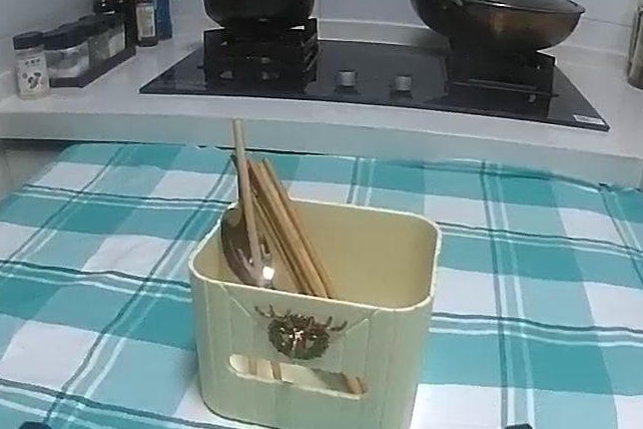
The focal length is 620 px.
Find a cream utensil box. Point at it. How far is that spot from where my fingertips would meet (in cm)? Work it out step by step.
Where the fingertips would meet: at (279, 425), depth ≈ 12.9 cm
Cream utensil box: at (382, 257), depth ≈ 47.9 cm
Forward = object depth - fingertip depth = 47.9 - 12.9 = 35.0 cm
Right of the fingertips ≈ 8.3 cm
Down from the fingertips ≈ -3.6 cm
Total distance = sqrt(forward^2 + right^2 + down^2) = sqrt(35.0^2 + 8.3^2 + (-3.6)^2) = 36.2 cm
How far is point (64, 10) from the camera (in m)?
1.114
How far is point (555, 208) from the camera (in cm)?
72.9
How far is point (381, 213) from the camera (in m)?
0.464
